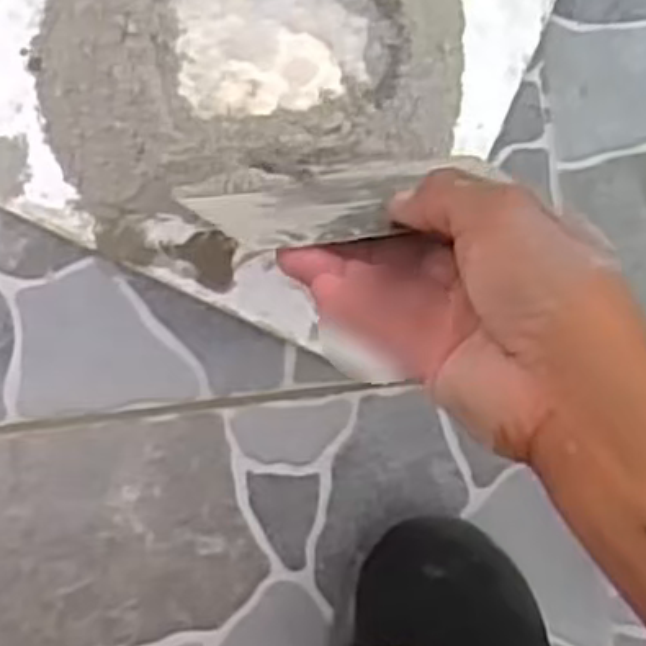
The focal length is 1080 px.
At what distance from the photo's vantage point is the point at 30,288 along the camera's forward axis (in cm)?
49.4

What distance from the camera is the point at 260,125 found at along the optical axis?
0.491m

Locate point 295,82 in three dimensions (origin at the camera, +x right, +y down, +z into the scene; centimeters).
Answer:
(-1.3, -11.3, 50.1)

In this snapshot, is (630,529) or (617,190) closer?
(630,529)

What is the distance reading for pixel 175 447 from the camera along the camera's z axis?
0.513 meters

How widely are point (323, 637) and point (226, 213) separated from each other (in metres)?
0.220

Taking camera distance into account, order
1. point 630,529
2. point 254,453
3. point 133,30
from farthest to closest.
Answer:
point 254,453 → point 133,30 → point 630,529

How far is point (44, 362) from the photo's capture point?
1.633 feet

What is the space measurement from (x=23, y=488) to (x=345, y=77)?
0.798 ft

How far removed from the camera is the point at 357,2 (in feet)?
1.664

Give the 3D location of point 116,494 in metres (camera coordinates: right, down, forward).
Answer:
(-0.096, 0.080, 0.505)

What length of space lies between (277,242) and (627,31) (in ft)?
0.861

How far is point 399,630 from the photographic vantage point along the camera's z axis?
50.2 cm

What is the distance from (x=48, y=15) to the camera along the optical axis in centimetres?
48.9

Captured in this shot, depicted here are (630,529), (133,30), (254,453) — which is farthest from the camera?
(254,453)

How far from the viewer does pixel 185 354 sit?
0.513 metres

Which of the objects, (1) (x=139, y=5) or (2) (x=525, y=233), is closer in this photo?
(2) (x=525, y=233)

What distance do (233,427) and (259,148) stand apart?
0.135 metres

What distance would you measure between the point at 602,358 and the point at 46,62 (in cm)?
29.0

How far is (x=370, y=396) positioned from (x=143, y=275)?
0.127 metres

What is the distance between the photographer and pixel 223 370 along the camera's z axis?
519 mm

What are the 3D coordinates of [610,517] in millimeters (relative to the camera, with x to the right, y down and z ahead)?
(87, 59, 342)

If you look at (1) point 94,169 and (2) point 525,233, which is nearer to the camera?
(2) point 525,233
